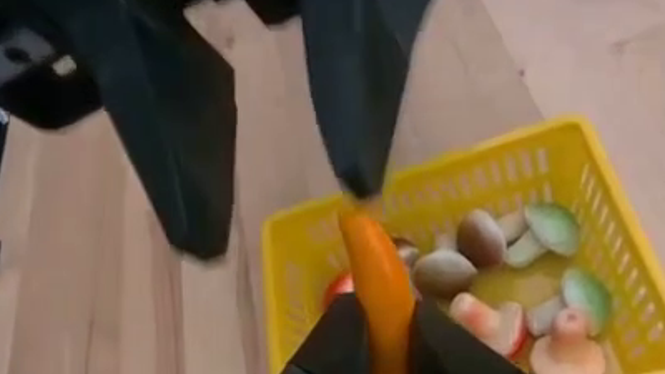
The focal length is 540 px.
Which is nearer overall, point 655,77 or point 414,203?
point 414,203

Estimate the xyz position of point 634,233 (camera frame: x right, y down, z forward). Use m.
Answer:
(0.108, 0.017, 0.189)

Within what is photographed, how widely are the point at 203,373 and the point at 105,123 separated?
0.818 ft

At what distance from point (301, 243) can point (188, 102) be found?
16.0cm

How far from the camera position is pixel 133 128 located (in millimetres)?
99

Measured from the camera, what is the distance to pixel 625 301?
0.204 m

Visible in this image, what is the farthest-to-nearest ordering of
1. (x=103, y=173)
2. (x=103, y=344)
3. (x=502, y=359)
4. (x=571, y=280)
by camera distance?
(x=103, y=173) > (x=103, y=344) > (x=571, y=280) > (x=502, y=359)

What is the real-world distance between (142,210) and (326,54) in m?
0.325

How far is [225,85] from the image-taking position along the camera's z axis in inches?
5.44

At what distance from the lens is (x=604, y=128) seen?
0.907 feet

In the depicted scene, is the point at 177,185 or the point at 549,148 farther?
the point at 549,148

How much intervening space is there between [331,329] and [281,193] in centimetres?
25.7

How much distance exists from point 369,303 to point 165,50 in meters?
0.066

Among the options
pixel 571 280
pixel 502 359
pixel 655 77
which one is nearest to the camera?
pixel 502 359

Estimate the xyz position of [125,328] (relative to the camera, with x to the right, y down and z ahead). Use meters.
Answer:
(-0.129, 0.088, 0.333)

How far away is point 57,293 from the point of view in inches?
14.70

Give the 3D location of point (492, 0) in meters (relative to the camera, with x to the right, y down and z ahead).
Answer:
(0.103, -0.119, 0.353)

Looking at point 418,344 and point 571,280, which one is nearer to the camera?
point 418,344

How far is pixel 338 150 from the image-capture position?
0.271ft

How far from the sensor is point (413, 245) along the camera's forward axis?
0.267m

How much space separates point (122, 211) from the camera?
39.0 centimetres

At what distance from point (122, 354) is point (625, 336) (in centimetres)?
27.5

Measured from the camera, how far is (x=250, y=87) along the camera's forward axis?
0.404 m
